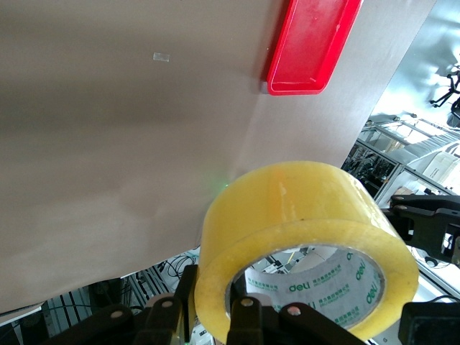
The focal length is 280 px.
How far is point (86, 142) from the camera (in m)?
0.51
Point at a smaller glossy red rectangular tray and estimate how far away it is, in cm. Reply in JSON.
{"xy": [317, 26], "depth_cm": 71.8}
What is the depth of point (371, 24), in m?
0.87
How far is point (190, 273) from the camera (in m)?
0.15
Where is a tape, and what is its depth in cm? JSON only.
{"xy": [283, 206], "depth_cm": 11.6}
